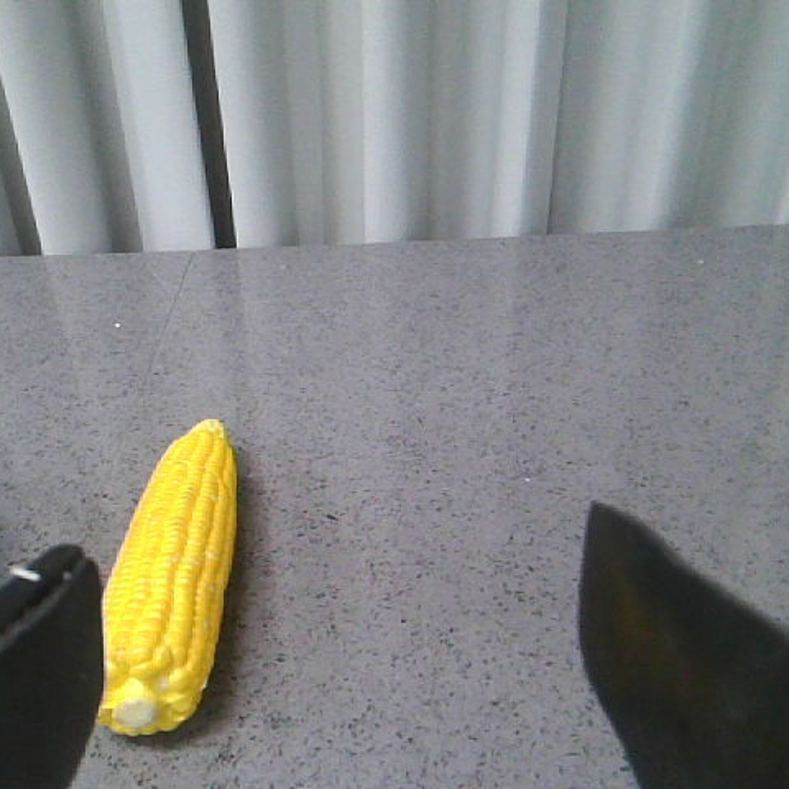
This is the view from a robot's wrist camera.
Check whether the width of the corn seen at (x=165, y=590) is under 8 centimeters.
Yes.
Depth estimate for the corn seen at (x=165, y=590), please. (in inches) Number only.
12.0
